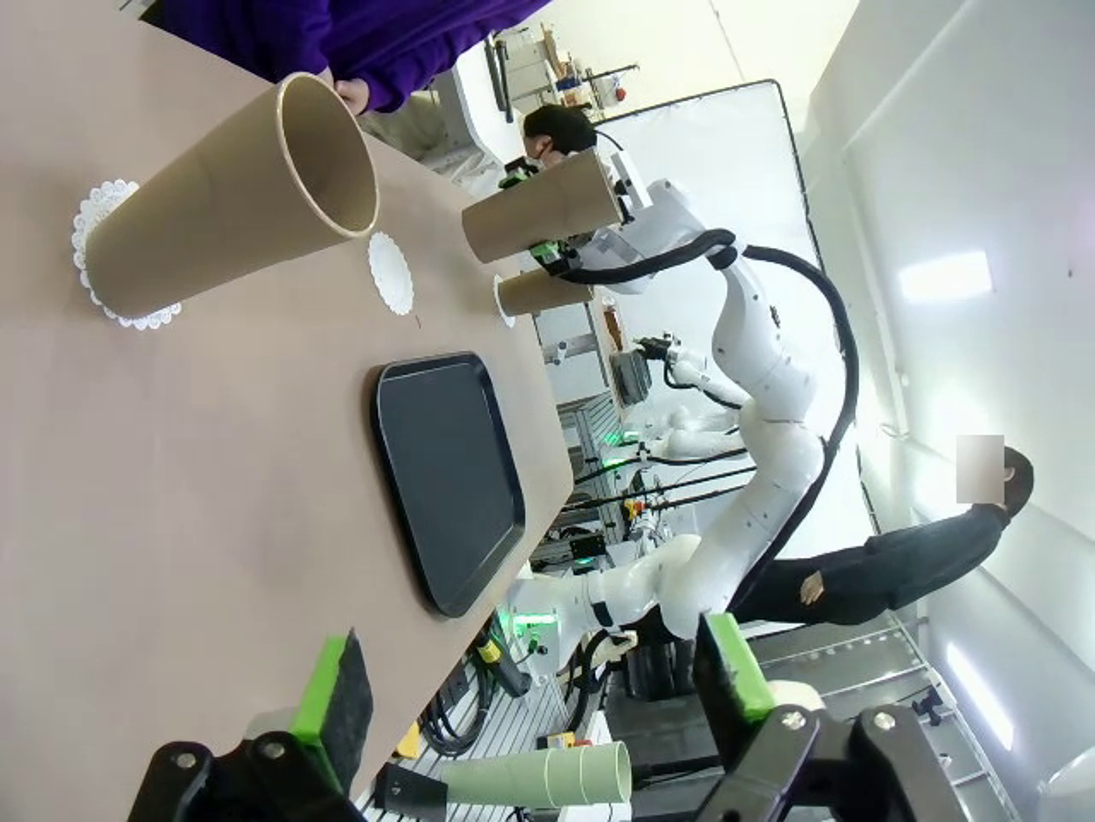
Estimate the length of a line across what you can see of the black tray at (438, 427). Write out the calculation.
Physical size ≈ 26.2 cm
Edges: (419, 360), (483, 585)
Apparent size = √((483 - 419)² + (585 - 360)²) = 234 px
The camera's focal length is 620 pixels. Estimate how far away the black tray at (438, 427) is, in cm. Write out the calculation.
Depth = focal length × physical size / apparent size = 620 × 26.2 / 234 = 69.4 cm
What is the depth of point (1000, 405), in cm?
238.5
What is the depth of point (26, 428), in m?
0.219
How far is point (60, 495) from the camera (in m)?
0.233
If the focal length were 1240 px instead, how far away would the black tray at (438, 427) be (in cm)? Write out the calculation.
Depth = focal length × physical size / apparent size = 1240 × 26.2 / 234 = 138.8 cm
